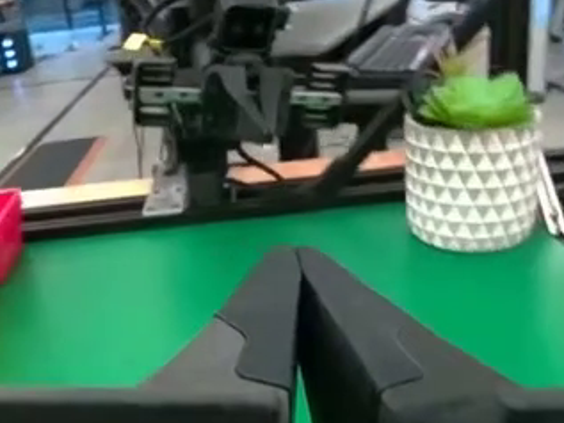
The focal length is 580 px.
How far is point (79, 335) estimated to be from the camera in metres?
0.52

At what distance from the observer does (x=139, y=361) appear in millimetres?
484

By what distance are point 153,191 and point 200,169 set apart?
0.10m

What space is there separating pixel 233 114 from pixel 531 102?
323 mm

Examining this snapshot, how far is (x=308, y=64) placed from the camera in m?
0.50

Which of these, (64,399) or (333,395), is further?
(333,395)

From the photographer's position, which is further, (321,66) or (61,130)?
(61,130)

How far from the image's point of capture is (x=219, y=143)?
27.28 inches

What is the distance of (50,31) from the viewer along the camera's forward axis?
538.6 centimetres

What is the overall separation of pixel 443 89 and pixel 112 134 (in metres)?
3.80

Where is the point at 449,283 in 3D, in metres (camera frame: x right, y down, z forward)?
(0.153, 0.066, 0.550)

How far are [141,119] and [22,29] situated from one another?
565.4 centimetres

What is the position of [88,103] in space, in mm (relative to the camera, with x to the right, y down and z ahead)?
(-1696, -939, 4869)

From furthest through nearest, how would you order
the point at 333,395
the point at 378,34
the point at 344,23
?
1. the point at 378,34
2. the point at 344,23
3. the point at 333,395

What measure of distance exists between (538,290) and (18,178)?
3433 millimetres

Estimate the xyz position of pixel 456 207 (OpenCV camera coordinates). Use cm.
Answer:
(16.9, -0.5, 57.8)

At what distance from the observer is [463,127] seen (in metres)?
0.56

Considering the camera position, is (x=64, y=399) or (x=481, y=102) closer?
(x=64, y=399)

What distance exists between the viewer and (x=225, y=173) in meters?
0.71

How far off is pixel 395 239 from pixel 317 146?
0.43m

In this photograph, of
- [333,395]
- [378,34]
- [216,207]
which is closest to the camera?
[333,395]

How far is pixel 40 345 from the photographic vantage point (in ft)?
1.68

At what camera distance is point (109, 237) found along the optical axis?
2.278 ft
